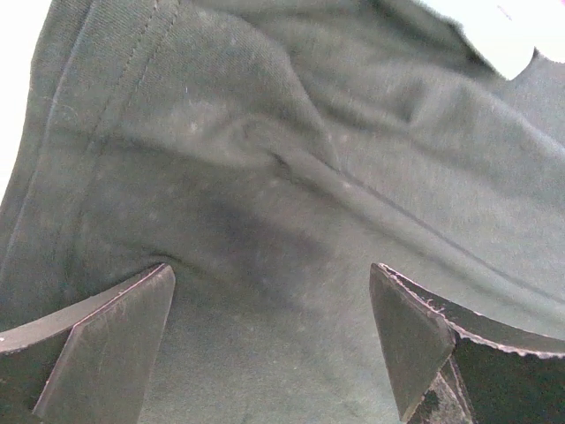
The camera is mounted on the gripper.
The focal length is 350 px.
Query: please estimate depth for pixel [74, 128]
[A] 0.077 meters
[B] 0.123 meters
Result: [B] 0.123 meters
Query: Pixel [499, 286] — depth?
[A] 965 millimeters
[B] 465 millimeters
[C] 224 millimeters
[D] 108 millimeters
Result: [C] 224 millimeters
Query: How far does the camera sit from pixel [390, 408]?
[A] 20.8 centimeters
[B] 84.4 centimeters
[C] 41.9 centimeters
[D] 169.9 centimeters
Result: [A] 20.8 centimeters
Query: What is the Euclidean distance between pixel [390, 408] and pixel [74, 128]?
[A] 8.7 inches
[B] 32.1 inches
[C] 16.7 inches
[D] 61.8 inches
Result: [A] 8.7 inches
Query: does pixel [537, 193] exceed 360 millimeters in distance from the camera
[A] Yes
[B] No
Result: [B] No
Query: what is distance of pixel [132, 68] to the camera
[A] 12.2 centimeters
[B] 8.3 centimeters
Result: [A] 12.2 centimeters
